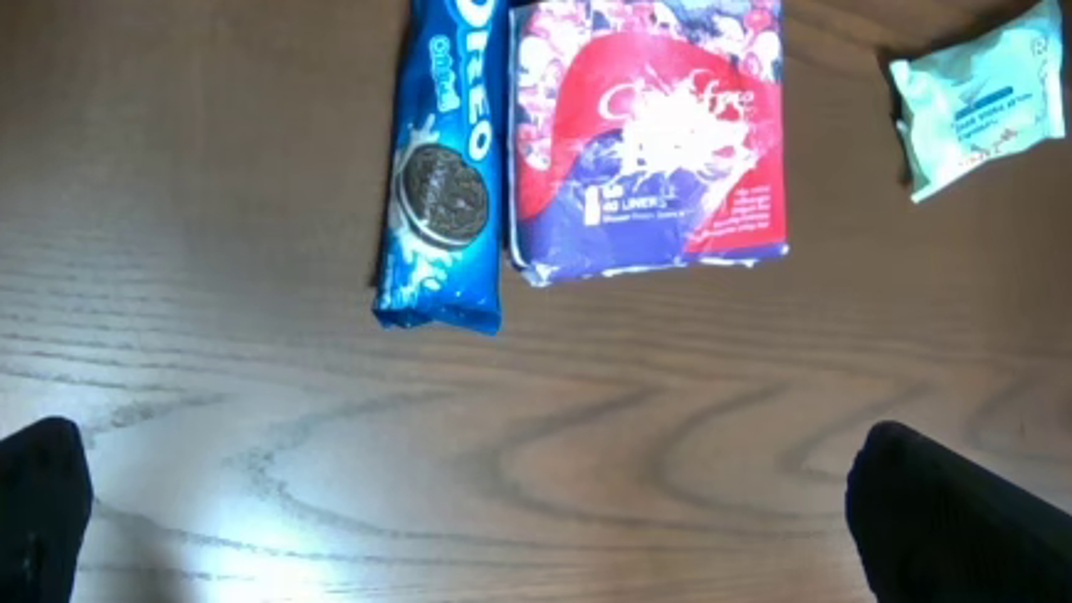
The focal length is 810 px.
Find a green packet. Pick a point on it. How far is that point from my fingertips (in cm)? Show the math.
Where the fingertips would meet: at (455, 469), depth ≈ 9.5 cm
Green packet: at (981, 87), depth ≈ 44.3 cm
Ahead = object depth - fingertip depth = 44.3 - 9.5 = 34.8 cm
Right of the fingertips ≈ 29.0 cm
Down from the fingertips ≈ -8.8 cm
Total distance = √(ahead² + right² + down²) = √(34.8² + 29.0² + (-8.8)²) = 46.1 cm
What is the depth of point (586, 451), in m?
0.41
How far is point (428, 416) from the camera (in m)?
0.38
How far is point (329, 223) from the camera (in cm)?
35.8
